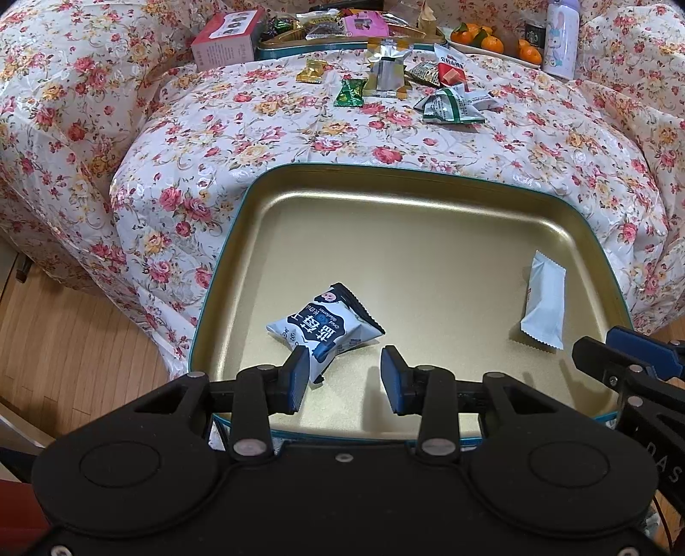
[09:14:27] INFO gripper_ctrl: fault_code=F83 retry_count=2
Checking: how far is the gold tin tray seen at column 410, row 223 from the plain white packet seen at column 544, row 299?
12.7cm

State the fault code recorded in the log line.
The fault code recorded is F83.

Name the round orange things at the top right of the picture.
Small orange citrus fruits

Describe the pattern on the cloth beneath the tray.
It has a floral print with red, pink and yellowish flowers on a white background.

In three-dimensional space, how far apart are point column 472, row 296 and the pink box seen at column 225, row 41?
48.7cm

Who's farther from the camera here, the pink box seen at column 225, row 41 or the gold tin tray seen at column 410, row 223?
the pink box

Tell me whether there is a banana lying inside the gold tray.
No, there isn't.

